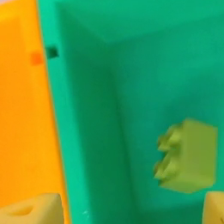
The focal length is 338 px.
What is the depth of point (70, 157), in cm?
15.3
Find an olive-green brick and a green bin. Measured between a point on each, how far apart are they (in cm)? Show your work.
Olive-green brick: pixel (186, 156), depth ≈ 17.2 cm
Green bin: pixel (79, 133), depth ≈ 15.5 cm
Offset across the image ≈ 5.4 cm
Depth offset = 17.2 - 15.5 = 1.7 cm
Total distance = √(offset across the image² + depth offset²) = √(5.4² + 1.7²) = 5.7 cm
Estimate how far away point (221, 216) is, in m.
0.07
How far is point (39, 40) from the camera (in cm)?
16.7
